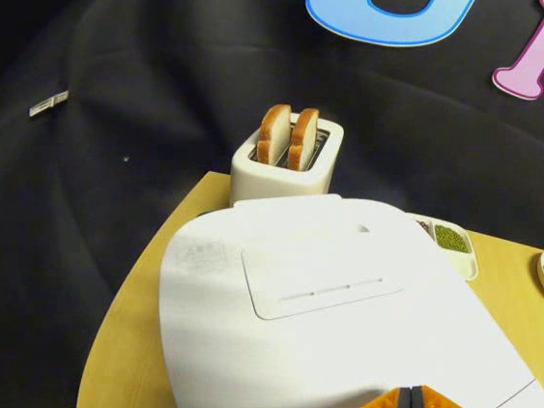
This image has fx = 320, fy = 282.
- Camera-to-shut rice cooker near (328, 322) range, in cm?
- 16.8 centimeters
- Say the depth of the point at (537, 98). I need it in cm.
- 39.7 centimeters
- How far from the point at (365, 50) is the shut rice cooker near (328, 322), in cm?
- 49.1 centimeters
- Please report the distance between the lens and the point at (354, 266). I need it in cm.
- 20.5 centimeters
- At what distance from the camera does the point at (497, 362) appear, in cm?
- 12.8 centimeters
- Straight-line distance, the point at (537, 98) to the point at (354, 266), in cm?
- 54.6 centimeters
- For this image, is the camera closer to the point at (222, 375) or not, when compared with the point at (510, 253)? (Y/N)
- Y
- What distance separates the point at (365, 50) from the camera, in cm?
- 46.1 centimeters
